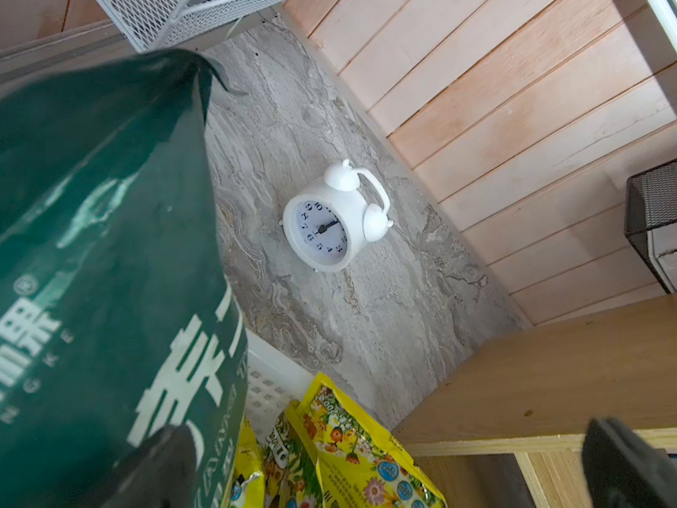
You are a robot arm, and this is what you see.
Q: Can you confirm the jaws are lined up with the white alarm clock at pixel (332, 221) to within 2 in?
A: No.
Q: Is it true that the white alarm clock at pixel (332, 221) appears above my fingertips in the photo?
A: Yes.
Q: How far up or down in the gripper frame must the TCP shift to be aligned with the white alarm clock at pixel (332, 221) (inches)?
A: Down by 4.6 in.
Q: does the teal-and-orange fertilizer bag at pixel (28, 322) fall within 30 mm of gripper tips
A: No.
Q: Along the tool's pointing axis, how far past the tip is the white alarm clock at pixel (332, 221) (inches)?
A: Around 11.7 in.
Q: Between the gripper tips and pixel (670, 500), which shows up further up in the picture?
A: The gripper tips.
